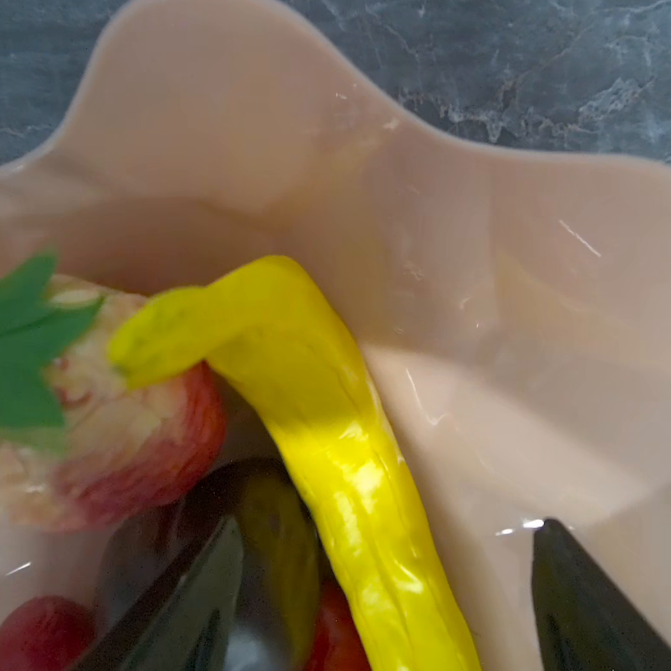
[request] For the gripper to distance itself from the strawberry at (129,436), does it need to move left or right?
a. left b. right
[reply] b.
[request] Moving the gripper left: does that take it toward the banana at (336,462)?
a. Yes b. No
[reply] a.
